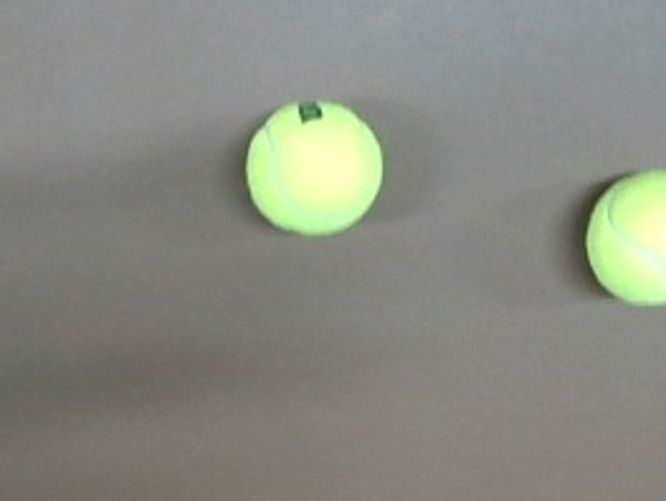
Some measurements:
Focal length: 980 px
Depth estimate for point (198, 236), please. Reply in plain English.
Point (198, 236) sits 54.0cm from the camera.
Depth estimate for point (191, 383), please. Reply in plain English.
From the lens, point (191, 383) is about 55.7cm away.
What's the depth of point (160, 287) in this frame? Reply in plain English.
Point (160, 287) appears at a camera distance of 54.5cm.
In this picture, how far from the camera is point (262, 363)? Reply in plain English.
The camera is separated from point (262, 363) by 55.6cm.
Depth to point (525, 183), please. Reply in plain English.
Point (525, 183) appears at a camera distance of 53.8cm.
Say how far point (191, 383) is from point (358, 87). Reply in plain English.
The segment joining point (191, 383) and point (358, 87) has a length of 19.0cm.
